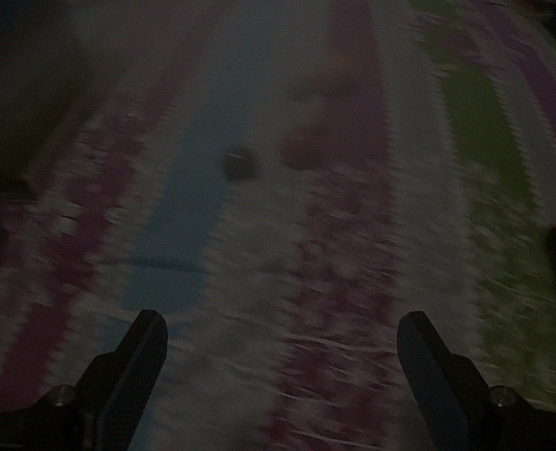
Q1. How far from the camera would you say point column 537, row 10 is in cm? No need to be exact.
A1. 86

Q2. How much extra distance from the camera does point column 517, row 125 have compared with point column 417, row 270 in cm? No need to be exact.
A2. 6

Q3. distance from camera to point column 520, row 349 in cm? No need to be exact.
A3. 18

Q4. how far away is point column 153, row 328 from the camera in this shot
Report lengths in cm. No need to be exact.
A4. 10

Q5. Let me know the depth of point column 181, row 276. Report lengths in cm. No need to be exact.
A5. 25

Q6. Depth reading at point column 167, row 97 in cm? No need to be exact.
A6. 38

